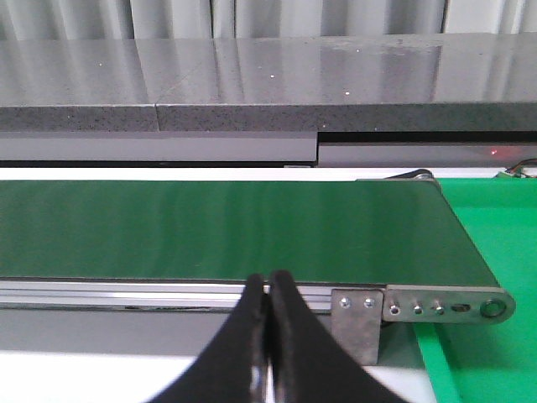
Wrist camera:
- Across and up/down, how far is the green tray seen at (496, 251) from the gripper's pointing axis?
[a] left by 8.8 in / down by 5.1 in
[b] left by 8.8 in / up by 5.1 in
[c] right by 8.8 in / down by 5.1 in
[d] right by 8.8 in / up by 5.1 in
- c
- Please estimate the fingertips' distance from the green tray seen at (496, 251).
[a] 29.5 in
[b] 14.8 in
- b
